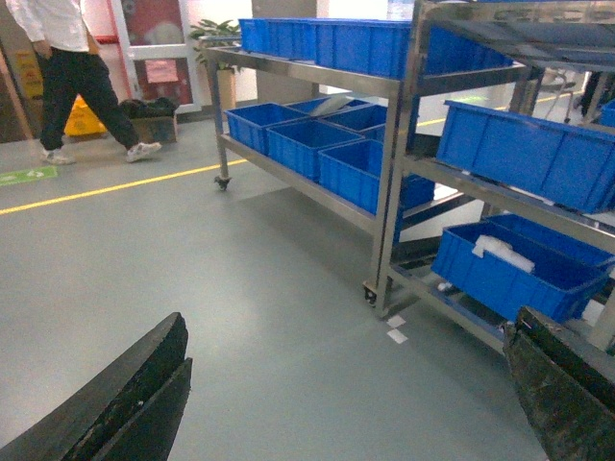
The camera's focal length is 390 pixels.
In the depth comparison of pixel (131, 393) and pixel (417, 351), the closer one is pixel (131, 393).
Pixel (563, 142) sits 88 cm from the camera.
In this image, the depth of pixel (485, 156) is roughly 104 cm.
